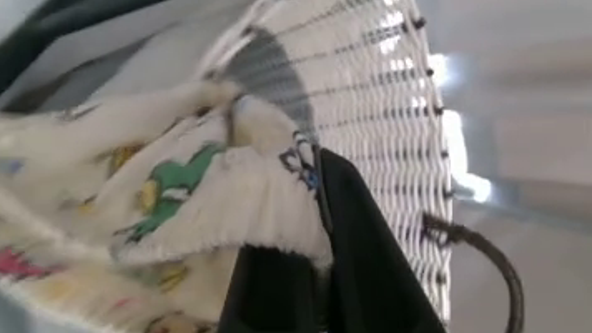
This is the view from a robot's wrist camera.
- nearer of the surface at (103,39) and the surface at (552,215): The surface at (103,39).
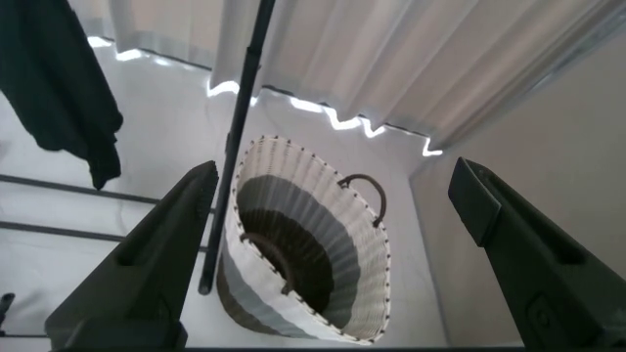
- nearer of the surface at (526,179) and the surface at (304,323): The surface at (304,323).
